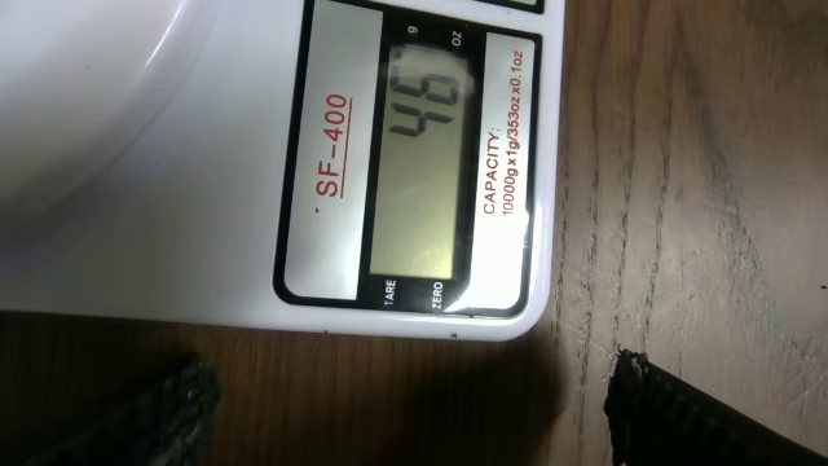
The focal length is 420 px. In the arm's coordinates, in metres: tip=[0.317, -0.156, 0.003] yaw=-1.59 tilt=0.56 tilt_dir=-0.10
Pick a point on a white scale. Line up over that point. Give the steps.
White scale: pixel (277, 157)
Where the gripper would land: (411, 368)
Error right in the image ~ -0.030 m
Error up in the image ~ 0.049 m
Image right, in the arm's axes = (cos(yaw), sin(yaw)) = (cos(-1.59), sin(-1.59)) = (-0.019, -1.000)
Image up, in the arm's axes = (-sin(yaw), cos(yaw)) = (1.000, -0.019)
Move = error right * image right + error up * image up = -0.030 * (-0.019, -1.000) + 0.049 * (1.000, -0.019) = (0.050, 0.029) m
New position = tip + move = (0.317, -0.156) + (0.050, 0.029) = (0.367, -0.127) m
Length of the move = sqrt(0.050**2 + 0.029**2) = 0.058 m
Lined up before the move (within 0.02 m)? 0.058 >= 0.02, so no
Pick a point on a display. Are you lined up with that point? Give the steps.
Display: pixel (430, 88)
Where the gripper would land: (411, 368)
Error right in the image ~ 0.004 m
Error up in the image ~ 0.067 m
Image right, in the arm's axes = (cos(yaw), sin(yaw)) = (cos(-1.59), sin(-1.59)) = (-0.019, -1.000)
Image up, in the arm's axes = (-sin(yaw), cos(yaw)) = (1.000, -0.019)
Move = error right * image right + error up * image up = 0.004 * (-0.019, -1.000) + 0.067 * (1.000, -0.019) = (0.067, -0.005) m
New position = tip + move = (0.317, -0.156) + (0.067, -0.005) = (0.384, -0.161) m
Length of the move = sqrt(0.067**2 + (-0.005)**2) = 0.067 m
Lined up (within 0.02 m)? 0.067 >= 0.02, so no
